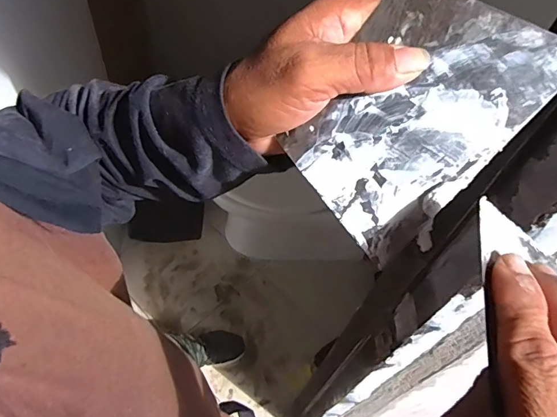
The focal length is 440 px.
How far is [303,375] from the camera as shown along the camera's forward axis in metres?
1.585

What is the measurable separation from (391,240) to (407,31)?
114 mm

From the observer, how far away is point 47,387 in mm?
217

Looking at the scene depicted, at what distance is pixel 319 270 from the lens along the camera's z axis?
5.761 feet

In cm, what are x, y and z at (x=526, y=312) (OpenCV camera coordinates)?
(9.9, 4.1, 18.7)

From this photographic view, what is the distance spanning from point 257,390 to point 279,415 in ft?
0.361

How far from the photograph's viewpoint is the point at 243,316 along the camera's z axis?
5.743ft

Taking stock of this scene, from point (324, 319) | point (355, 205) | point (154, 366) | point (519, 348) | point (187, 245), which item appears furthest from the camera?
point (187, 245)

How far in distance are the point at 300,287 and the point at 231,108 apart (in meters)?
1.551

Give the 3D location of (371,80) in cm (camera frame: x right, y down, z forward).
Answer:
(4.7, -6.5, 22.4)

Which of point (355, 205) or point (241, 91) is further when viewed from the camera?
point (355, 205)

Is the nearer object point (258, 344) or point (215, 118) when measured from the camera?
point (215, 118)

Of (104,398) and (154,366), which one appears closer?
(104,398)

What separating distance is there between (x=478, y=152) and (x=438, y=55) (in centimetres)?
5.5

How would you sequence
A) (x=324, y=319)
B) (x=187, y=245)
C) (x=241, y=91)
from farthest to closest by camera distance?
(x=187, y=245), (x=324, y=319), (x=241, y=91)

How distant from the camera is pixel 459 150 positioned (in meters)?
0.239

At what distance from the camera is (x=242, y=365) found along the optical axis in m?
1.642

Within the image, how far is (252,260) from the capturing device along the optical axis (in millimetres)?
1845

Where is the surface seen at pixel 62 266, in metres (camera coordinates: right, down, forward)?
(-0.142, 0.038, 0.288)

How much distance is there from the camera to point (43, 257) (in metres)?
0.271

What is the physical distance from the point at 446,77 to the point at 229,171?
14.3 centimetres

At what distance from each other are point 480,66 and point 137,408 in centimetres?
28.4

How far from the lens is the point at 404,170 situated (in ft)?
0.810
